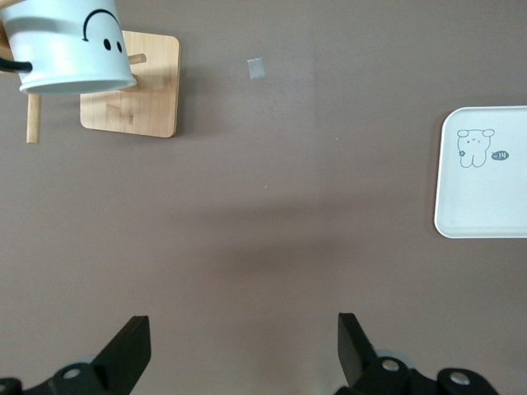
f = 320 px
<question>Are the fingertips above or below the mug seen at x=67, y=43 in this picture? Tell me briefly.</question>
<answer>In the picture, the fingertips are below the mug seen at x=67, y=43.</answer>
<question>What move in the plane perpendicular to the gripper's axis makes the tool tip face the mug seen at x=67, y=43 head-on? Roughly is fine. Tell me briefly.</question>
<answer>Shift it 0.15 metres to the left and 0.18 metres up.</answer>
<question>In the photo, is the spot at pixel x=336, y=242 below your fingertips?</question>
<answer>No.</answer>
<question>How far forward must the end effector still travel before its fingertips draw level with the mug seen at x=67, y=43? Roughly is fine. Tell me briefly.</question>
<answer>I'd say 0.10 metres.</answer>
